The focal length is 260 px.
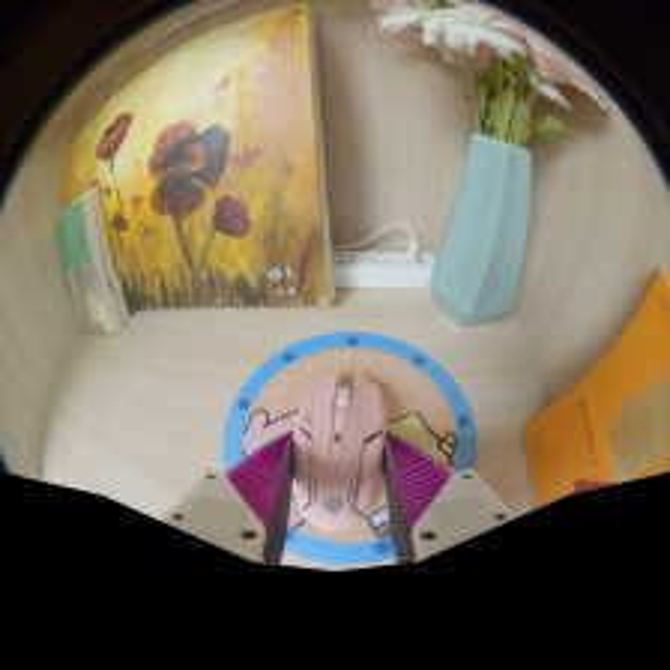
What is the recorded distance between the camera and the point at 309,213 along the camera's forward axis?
0.746 feet

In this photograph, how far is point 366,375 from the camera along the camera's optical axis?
0.23 meters

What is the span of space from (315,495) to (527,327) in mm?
284

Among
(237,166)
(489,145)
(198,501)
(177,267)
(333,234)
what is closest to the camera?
(198,501)

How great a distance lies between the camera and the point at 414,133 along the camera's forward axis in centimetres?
22.7

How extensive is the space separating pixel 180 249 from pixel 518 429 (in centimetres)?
40.7

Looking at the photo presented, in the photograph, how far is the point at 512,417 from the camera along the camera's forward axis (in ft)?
0.63

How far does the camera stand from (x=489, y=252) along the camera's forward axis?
18.5 centimetres

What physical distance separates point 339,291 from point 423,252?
124 mm

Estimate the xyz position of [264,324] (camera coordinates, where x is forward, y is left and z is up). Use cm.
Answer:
(29.1, 8.0, 1.1)

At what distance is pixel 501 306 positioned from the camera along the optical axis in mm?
222

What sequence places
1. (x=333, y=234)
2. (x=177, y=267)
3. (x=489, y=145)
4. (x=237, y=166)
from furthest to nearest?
(x=333, y=234), (x=177, y=267), (x=237, y=166), (x=489, y=145)

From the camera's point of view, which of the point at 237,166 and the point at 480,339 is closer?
the point at 237,166

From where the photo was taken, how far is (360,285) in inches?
12.52

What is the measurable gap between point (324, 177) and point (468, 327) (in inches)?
8.49

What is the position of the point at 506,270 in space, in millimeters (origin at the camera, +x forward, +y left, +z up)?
(196, -156, 58)

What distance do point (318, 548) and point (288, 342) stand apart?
20.0 cm

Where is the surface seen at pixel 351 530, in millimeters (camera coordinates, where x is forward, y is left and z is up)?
(147, -11, -141)

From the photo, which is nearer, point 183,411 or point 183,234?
point 183,411

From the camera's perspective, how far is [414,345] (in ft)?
0.84

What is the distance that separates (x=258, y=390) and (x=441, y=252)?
0.706 ft

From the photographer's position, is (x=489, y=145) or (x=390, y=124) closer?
(x=489, y=145)

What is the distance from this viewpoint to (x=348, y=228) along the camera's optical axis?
13.13 inches
